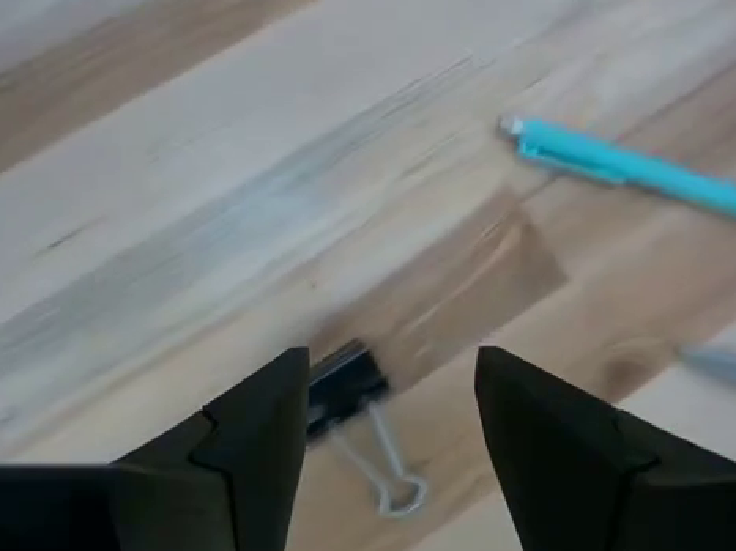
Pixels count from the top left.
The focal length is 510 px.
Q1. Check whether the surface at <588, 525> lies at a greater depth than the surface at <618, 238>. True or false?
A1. false

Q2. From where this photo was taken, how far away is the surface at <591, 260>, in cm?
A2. 17.8 centimeters

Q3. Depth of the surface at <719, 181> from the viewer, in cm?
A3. 18.6 centimeters

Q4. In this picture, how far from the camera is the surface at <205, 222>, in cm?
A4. 16.6 centimeters

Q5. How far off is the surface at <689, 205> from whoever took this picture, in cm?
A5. 18.5 centimeters

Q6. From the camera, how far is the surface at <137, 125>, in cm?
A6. 16.7 centimeters

